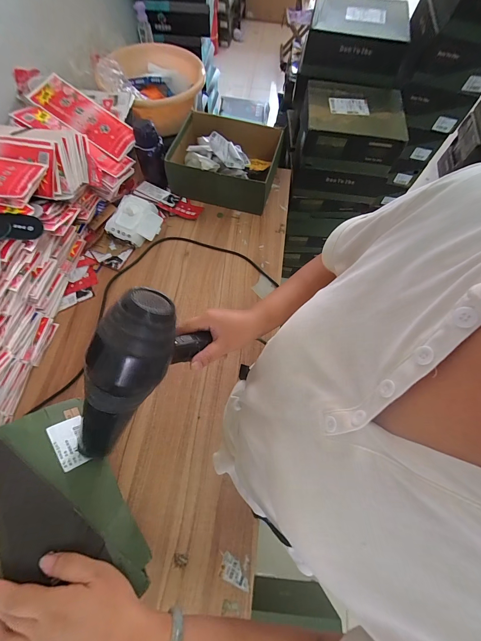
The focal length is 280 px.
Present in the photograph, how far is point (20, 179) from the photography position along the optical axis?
617 millimetres

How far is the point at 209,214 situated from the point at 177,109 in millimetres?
499

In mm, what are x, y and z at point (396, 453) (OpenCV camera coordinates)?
(101, 87, 178)

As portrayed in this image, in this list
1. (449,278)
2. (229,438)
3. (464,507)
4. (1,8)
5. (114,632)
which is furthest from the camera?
(1,8)

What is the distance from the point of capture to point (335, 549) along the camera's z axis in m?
0.20

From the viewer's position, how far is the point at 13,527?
1.080 ft

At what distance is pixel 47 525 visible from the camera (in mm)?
343

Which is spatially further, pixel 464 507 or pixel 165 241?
pixel 165 241

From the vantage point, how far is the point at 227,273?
0.83 m

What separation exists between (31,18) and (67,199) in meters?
0.75

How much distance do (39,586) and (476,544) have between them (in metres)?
0.36

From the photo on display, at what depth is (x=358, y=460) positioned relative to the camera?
19.6cm

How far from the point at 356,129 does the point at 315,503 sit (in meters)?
1.06

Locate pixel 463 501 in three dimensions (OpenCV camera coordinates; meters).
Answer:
(0.119, 0.097, 0.147)

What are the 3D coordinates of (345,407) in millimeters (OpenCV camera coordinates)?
(83, 69, 219)

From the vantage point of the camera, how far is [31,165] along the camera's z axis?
25.09 inches

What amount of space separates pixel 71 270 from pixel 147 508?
0.64 meters

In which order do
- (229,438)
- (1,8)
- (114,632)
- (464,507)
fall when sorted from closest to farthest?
1. (464,507)
2. (114,632)
3. (229,438)
4. (1,8)

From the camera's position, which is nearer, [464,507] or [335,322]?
[464,507]

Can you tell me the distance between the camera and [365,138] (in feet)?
2.92

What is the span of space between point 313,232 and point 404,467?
128.1cm

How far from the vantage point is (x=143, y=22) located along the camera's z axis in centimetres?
122.3
